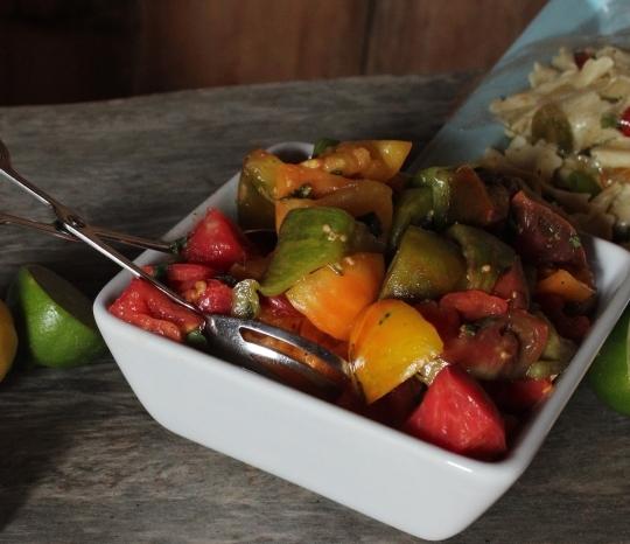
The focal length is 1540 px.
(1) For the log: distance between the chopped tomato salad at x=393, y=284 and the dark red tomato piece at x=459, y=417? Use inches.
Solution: 2.5
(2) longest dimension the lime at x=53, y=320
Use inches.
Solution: 1.9
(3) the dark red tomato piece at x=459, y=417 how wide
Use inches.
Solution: 1.3
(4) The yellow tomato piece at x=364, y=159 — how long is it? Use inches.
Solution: 1.7
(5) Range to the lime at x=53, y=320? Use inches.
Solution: 25.4
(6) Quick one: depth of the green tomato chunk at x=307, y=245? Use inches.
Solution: 22.6
